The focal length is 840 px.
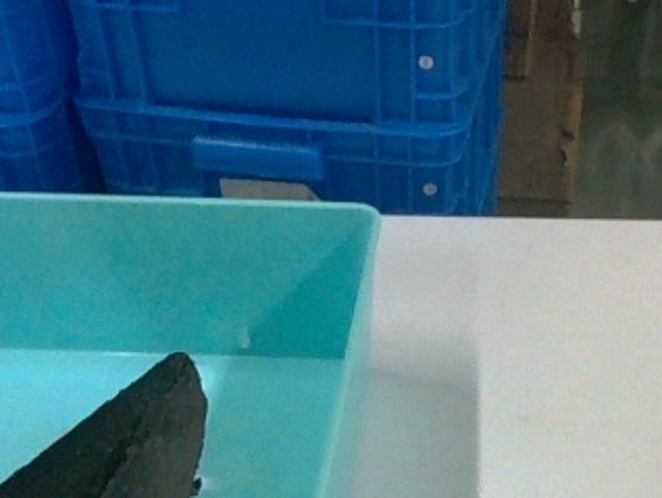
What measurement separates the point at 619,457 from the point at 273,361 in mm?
194

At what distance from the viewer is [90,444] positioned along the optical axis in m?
0.087

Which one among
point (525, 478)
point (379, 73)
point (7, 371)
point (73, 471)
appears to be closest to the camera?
point (73, 471)

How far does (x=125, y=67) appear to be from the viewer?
2.209ft

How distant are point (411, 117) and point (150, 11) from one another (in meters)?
0.208

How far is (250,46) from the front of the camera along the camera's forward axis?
0.636 metres

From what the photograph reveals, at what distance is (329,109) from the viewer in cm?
65.0

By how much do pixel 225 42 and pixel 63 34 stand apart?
0.452ft

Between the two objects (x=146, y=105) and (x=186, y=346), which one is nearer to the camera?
(x=186, y=346)

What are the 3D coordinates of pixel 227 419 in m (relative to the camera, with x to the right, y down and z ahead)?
(-0.051, 0.087, 0.449)

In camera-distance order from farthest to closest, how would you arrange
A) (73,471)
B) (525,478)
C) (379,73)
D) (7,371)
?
(379,73), (7,371), (525,478), (73,471)

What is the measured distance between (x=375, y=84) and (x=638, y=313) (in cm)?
25.8

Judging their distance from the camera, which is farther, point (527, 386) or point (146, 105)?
point (146, 105)

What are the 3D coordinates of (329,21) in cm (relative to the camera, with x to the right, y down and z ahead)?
(-0.1, -16.4, 60.6)

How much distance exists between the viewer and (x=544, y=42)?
3.535 ft

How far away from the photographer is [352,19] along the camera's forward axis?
0.602 metres

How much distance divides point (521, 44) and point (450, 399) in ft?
2.180

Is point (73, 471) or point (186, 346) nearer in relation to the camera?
point (73, 471)

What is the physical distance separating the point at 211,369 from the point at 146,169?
28.5 cm

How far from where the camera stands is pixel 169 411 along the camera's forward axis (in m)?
0.093

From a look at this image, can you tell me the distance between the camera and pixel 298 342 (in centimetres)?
47.5

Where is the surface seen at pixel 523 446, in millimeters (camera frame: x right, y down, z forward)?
(98, 102, 424)

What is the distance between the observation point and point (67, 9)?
684 mm
